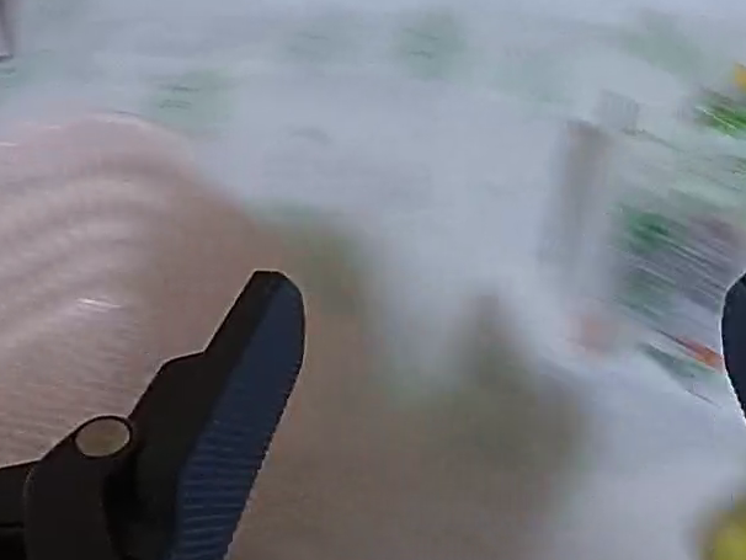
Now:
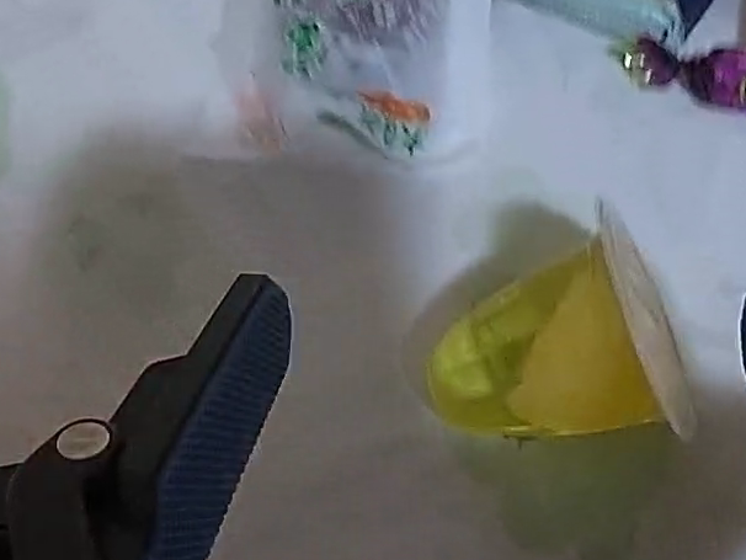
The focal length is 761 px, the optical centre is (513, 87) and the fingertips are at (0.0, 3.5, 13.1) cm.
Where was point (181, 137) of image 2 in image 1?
[518, 333]
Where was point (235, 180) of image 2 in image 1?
[566, 382]
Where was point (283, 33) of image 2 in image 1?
[625, 276]
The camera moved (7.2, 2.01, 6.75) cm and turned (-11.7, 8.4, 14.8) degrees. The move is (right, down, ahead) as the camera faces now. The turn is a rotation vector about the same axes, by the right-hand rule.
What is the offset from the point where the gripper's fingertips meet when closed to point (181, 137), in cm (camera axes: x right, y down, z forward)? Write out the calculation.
In image 1: (518, 333)
Lens distortion: too large to triangulate
Depth ≈ 19.9 cm
Right of the camera ≈ -9.3 cm
Down from the camera ≈ 1.4 cm
From the fingertips = (right, down, depth) − fingertips = (-9.3, 1.4, 19.9) − (0.0, 3.5, 13.1) = (-9.3, -2.1, 6.8) cm
Would closing now pinch that exact spot? no
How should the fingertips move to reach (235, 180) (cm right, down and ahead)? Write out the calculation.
In image 1: (566, 382)
Lens distortion: too large to triangulate
Depth ≈ 18.7 cm
Right of the camera ≈ -7.2 cm
Down from the camera ≈ 2.4 cm
From the fingertips = (right, down, depth) − fingertips = (-7.2, 2.4, 18.7) − (0.0, 3.5, 13.1) = (-7.2, -1.1, 5.6) cm
Would closing now pinch that exact spot? no
